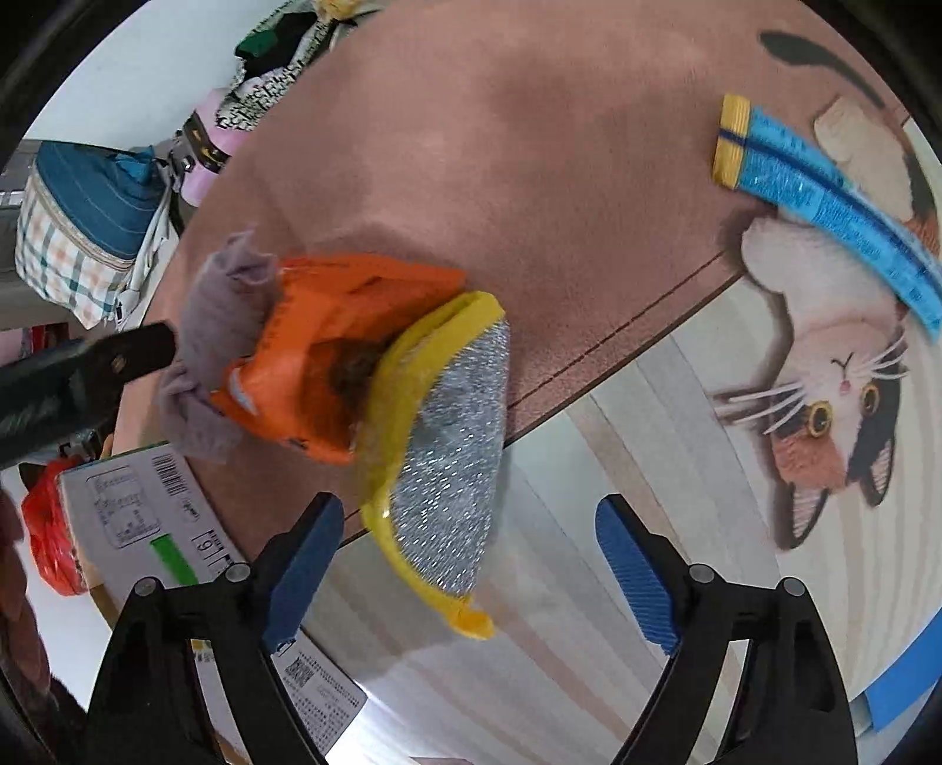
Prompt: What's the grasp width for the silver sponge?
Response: That'd be about 5.3 centimetres.

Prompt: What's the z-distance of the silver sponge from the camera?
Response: The depth is 12.1 centimetres.

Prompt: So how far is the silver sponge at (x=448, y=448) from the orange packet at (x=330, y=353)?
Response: 5.2 centimetres or so.

